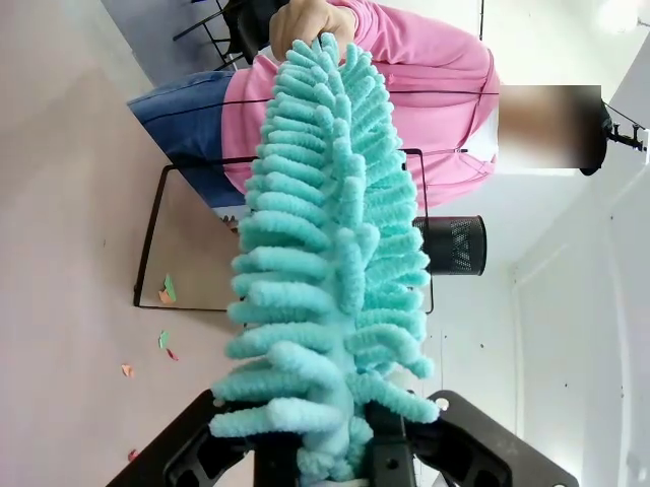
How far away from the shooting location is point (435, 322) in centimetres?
419.0

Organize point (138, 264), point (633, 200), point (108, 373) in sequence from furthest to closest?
point (633, 200)
point (138, 264)
point (108, 373)

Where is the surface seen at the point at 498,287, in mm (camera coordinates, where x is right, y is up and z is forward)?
(1996, -306, 4107)

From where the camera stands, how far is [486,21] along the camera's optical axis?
2.26m

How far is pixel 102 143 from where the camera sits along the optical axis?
1.103ft

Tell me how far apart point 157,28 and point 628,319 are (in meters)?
3.12

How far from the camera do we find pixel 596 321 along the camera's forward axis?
2.07 meters

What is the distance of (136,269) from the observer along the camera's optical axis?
413 mm

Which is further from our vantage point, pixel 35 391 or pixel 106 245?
pixel 106 245

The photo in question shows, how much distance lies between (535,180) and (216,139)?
263.5 centimetres

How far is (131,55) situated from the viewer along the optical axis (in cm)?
131.0

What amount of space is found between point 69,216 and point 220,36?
2421 millimetres

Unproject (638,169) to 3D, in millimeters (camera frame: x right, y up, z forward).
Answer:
(1814, 548, 1581)

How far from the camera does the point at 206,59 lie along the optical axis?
6.645 ft

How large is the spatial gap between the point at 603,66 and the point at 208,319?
11.392 feet

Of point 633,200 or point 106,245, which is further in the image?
point 633,200

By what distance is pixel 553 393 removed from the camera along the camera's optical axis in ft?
8.57
